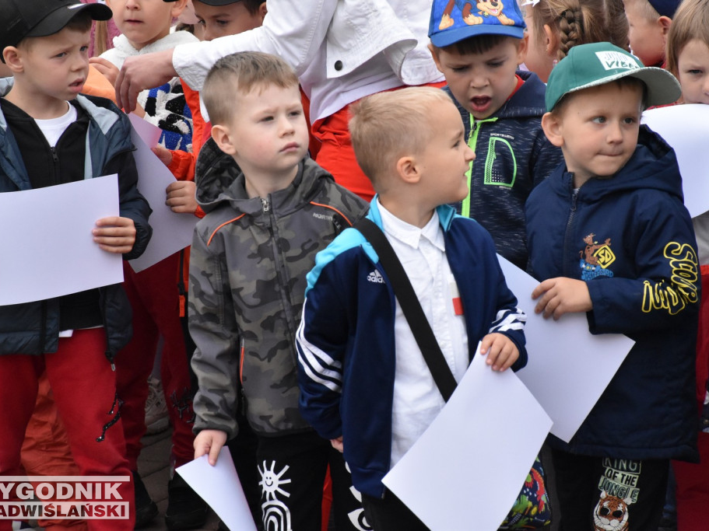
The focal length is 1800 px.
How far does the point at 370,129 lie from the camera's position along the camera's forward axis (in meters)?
4.91

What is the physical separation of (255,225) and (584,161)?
101 cm

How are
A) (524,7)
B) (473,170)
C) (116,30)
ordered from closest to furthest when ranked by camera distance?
(473,170), (524,7), (116,30)

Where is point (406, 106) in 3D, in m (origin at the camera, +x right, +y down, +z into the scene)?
(0.14, -0.43, 4.82)

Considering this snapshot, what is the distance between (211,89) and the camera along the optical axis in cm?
564

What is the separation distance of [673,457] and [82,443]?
231 centimetres

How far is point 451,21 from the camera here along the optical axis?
5.85 m

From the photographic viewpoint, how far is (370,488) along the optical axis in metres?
4.79

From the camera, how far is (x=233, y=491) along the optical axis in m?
5.25

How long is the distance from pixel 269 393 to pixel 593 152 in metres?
1.20

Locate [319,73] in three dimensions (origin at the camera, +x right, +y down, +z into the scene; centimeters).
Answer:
(-13, -74, 691)

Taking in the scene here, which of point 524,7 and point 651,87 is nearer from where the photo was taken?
point 651,87

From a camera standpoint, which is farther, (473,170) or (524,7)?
(524,7)

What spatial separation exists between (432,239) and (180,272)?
2.76 m

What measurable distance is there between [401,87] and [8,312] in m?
1.71

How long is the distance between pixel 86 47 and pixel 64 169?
0.48 metres

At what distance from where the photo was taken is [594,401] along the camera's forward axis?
16.8ft

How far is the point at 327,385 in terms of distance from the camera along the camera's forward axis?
16.3 feet

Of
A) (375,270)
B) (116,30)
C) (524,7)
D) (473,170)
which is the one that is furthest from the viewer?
(116,30)

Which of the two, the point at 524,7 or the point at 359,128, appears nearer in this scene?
the point at 359,128

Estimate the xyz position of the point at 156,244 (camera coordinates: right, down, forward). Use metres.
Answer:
(-0.78, -0.08, 7.09)

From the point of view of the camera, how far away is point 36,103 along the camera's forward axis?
6453 mm

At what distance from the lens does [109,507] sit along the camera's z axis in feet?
21.4
